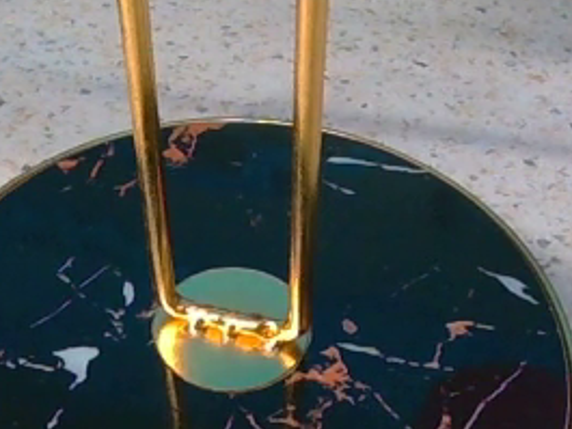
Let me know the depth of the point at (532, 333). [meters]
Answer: 0.193
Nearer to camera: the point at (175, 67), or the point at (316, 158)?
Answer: point at (316, 158)
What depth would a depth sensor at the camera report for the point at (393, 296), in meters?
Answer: 0.199
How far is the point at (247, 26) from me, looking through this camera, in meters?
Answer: 0.320
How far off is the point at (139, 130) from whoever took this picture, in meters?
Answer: 0.152
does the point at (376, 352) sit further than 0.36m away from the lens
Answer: nope
